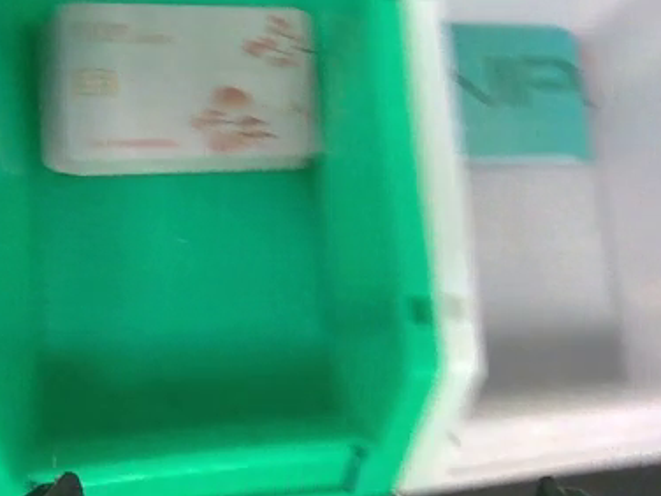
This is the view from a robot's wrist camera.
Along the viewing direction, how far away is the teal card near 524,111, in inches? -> 11
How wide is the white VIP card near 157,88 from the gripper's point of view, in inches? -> 2
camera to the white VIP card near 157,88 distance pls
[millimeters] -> 230
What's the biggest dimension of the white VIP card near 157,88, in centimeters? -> 9
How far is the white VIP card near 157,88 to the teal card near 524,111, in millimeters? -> 142
